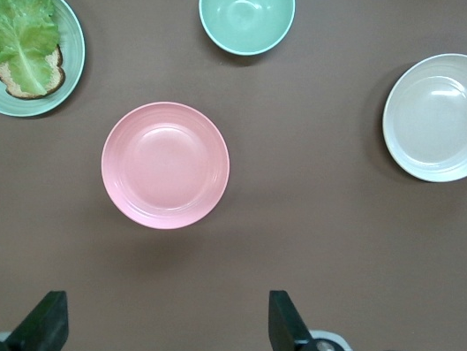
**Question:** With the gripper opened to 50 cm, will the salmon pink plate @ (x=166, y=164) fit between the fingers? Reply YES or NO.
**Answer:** YES.

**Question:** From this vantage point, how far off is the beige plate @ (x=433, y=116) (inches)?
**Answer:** 21.0 in.

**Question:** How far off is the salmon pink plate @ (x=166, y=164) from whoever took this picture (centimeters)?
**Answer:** 55.0 cm.

